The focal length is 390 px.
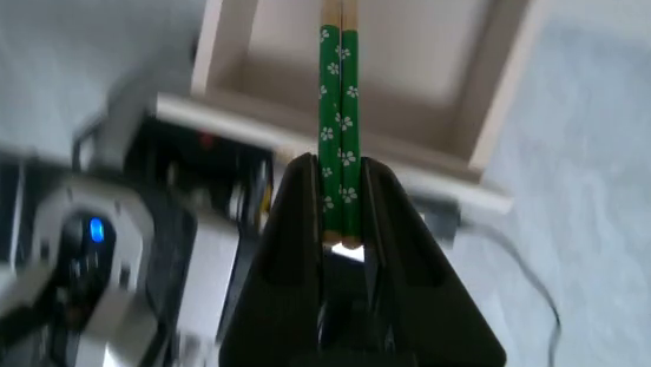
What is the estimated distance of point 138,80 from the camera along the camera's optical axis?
89.3 centimetres

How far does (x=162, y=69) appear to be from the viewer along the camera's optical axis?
94.8 centimetres

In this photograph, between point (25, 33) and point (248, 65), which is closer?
point (248, 65)

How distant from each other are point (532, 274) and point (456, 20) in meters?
0.700

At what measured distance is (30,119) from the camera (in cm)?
104.3

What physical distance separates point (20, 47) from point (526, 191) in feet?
4.393

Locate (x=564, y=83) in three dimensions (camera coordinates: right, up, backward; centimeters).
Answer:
(53.5, 22.5, -87.7)

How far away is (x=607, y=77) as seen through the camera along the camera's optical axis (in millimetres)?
869

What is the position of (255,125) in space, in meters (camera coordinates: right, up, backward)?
(-0.079, 0.064, -0.427)

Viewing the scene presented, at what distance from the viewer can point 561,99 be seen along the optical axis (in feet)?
2.903

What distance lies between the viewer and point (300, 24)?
0.564m

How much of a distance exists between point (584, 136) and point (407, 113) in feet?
1.860

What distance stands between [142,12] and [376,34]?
672 millimetres

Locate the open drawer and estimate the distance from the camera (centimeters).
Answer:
(288, 78), 58.1 centimeters

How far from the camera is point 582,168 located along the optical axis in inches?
35.91

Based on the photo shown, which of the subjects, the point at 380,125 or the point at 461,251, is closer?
the point at 380,125

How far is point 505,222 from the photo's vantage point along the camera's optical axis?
94.4 cm
